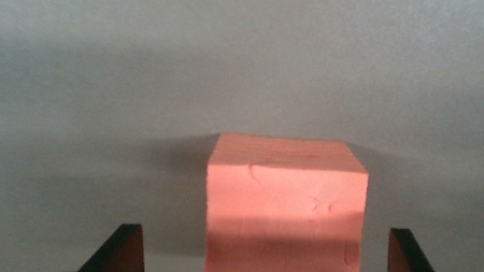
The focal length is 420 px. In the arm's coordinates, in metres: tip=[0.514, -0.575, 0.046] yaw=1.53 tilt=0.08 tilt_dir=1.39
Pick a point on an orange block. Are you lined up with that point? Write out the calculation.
Orange block: at (284, 230)
Where the gripper would land: (266, 251)
Gap right in the image ~ 0.006 m
Gap up in the image ~ 0.015 m
Image right, in the arm's axes = (cos(yaw), sin(yaw)) = (cos(1.53), sin(1.53)) = (0.041, 0.999)
Image up, in the arm's axes = (-sin(yaw), cos(yaw)) = (-0.999, 0.041)
Move = gap right * image right + gap up * image up = 0.006 * (0.041, 0.999) + 0.015 * (-0.999, 0.041) = (-0.015, 0.007) m
Target = tip + move = (0.514, -0.575) + (-0.015, 0.007) = (0.499, -0.568) m
Length of the move = sqrt((-0.015)**2 + 0.007**2) = 0.017 m
Lined up (within 0.02 m)? 0.017 < 0.02, so yes
